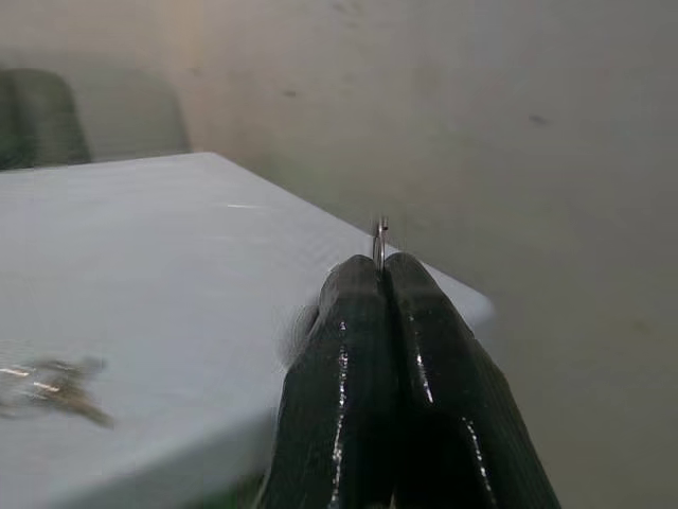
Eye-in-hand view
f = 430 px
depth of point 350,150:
809 mm
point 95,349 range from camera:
264 mm
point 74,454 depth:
193 mm
